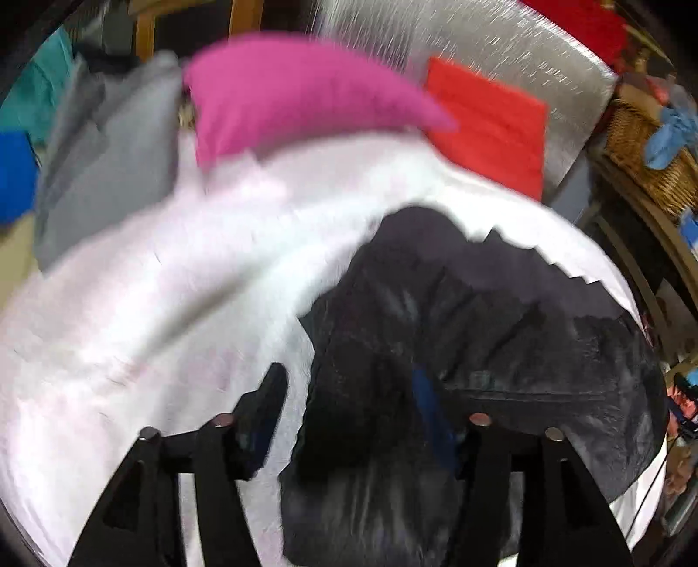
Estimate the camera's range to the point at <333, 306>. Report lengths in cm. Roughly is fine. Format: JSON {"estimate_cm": 22}
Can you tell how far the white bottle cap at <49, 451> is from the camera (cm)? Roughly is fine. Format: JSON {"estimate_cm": null}
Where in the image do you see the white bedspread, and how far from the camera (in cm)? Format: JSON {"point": [153, 327], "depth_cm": 20}
